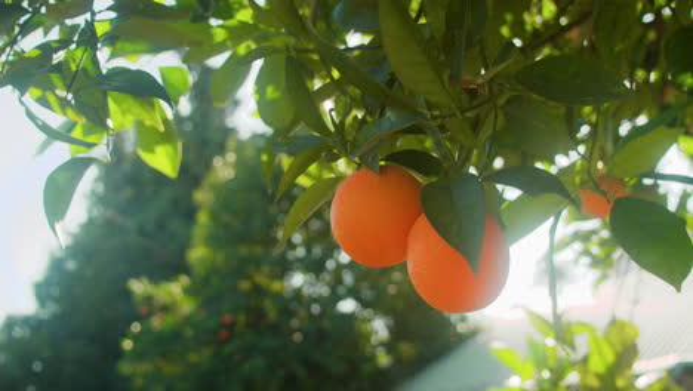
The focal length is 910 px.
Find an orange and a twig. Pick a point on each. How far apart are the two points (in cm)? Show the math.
Orange: pixel (375, 215), depth ≈ 69.5 cm
Twig: pixel (553, 277), depth ≈ 71.7 cm
Offset across the image ≈ 15.0 cm
Depth offset = 71.7 - 69.5 = 2.2 cm
Straight-line distance = √(offset across the image² + depth offset²) = √(15.0² + 2.2²) = 15.2 cm
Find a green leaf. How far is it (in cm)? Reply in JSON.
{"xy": [572, 80], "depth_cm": 65.2}
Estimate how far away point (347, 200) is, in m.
0.71
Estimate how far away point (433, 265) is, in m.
0.67
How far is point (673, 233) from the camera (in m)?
0.66
